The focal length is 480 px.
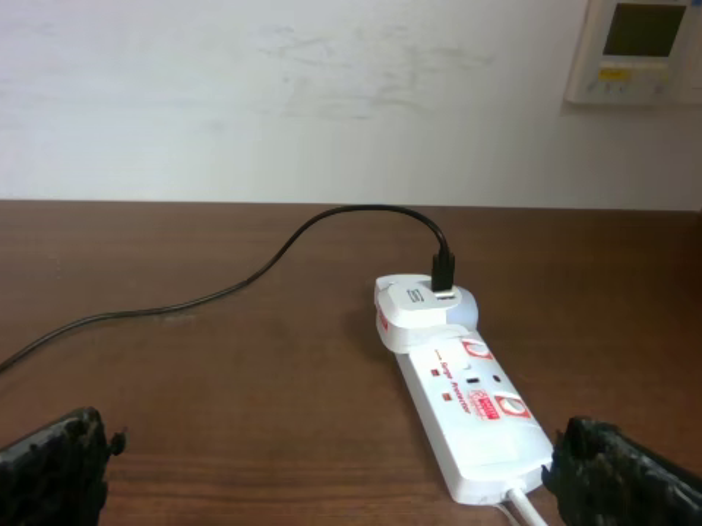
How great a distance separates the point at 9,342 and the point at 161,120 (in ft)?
1.000

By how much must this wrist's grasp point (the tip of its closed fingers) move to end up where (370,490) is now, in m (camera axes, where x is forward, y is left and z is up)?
(0.177, -0.014, -0.096)

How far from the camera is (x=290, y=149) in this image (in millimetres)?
586

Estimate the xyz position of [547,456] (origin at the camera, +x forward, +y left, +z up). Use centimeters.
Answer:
(27.3, -11.2, -11.1)

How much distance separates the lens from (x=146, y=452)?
28.4 cm

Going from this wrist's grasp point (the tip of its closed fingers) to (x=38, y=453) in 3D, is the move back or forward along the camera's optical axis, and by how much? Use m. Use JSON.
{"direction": "back", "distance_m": 0.022}

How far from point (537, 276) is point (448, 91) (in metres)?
0.245

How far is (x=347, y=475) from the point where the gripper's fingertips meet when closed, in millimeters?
205

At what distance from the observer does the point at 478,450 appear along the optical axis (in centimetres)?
27.1

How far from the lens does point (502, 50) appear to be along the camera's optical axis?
1.810 feet

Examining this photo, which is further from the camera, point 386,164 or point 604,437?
point 386,164

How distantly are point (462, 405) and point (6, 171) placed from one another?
1.953 feet

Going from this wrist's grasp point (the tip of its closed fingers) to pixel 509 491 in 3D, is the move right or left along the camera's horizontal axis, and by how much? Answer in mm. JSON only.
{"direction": "right", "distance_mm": 90}

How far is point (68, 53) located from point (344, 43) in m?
0.306

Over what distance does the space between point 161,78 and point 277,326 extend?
334mm

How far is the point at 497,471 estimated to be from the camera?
261 mm

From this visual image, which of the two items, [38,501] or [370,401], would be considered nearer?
[38,501]

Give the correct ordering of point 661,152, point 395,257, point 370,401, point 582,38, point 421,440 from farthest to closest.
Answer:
point 661,152 → point 582,38 → point 395,257 → point 370,401 → point 421,440

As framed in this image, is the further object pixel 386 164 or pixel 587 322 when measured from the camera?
pixel 386 164

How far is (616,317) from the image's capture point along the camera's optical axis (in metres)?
0.437

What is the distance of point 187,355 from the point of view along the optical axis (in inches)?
14.16

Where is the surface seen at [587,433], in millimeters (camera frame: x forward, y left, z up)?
(87, -43, -31)

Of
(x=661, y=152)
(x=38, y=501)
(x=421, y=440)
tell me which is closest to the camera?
(x=38, y=501)

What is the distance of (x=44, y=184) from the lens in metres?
0.578

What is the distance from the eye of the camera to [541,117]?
1.952 feet

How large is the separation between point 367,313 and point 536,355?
141 mm

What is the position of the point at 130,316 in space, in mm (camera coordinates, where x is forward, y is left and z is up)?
(397, 187, -45)
